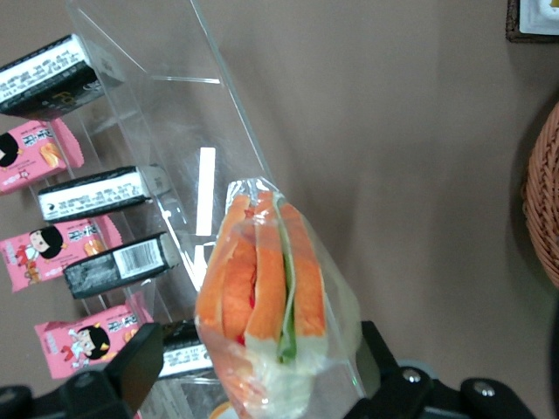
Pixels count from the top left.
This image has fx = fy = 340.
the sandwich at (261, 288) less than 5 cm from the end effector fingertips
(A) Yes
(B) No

A

